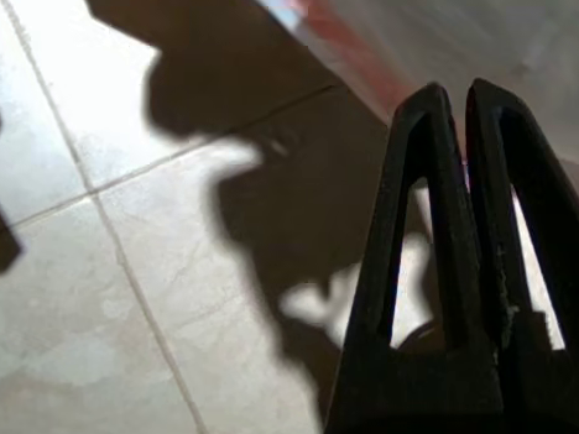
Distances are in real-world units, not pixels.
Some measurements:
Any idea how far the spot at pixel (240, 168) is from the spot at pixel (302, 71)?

7.1 cm

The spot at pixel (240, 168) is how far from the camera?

49.1 cm

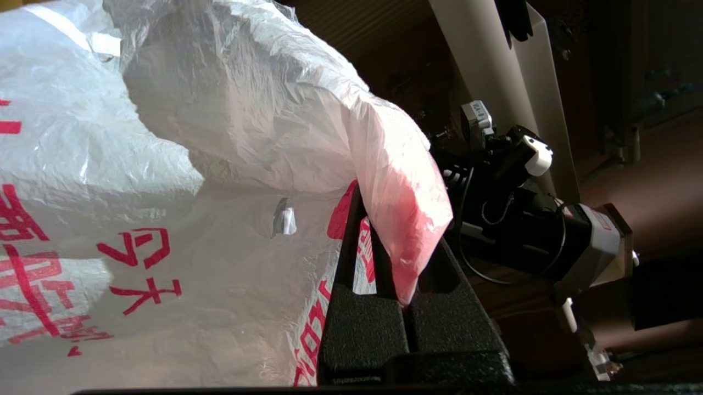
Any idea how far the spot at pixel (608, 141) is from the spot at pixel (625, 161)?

7.8 cm

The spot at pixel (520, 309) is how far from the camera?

142.7 cm

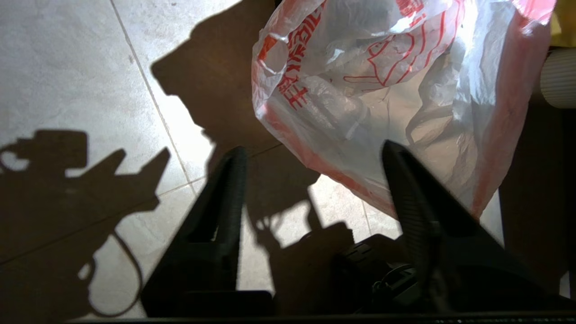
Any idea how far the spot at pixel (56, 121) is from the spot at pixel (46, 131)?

1.6 cm

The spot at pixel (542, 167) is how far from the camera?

89.4 cm

